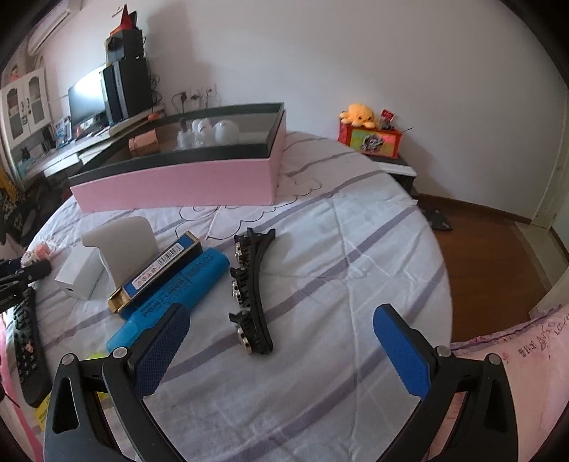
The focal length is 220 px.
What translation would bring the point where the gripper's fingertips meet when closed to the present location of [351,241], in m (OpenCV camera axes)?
(0.052, -0.038, 0.029)

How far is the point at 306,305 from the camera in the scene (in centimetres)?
12.2

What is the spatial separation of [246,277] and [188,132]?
18.3 cm

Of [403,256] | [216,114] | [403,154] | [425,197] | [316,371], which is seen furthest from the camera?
[425,197]

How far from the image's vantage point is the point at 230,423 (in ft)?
0.244

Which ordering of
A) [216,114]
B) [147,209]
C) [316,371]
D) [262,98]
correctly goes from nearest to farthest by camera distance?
[316,371]
[147,209]
[216,114]
[262,98]

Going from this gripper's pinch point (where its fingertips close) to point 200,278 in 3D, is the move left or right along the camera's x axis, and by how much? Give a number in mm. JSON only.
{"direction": "left", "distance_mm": 50}

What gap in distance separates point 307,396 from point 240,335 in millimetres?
45

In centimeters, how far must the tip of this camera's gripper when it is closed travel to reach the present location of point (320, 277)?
3.0

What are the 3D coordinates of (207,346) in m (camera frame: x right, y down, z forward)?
(-0.039, 0.056, 0.105)

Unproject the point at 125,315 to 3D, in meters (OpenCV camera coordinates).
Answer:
(-0.098, 0.046, 0.109)

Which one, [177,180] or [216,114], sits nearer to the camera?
[177,180]

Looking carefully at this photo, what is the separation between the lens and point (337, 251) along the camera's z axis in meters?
0.151

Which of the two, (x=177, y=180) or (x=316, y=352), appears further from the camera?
(x=177, y=180)

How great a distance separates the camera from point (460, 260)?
1.018m

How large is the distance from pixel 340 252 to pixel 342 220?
1.44 inches

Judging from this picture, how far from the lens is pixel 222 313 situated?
120 mm

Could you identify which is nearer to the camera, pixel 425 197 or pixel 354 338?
pixel 354 338

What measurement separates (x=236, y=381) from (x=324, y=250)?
102 mm

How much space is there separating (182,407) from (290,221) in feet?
0.492

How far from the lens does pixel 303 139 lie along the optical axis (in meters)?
0.320

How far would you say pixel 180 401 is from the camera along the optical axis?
0.264 feet

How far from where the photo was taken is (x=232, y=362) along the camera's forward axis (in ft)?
0.323

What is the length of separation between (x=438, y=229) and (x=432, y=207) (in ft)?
0.828

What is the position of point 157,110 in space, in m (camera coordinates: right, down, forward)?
(-0.742, -0.805, 0.996)

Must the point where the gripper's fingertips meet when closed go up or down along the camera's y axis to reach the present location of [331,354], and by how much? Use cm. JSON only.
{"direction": "down", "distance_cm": 2.0}

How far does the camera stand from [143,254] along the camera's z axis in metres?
0.128
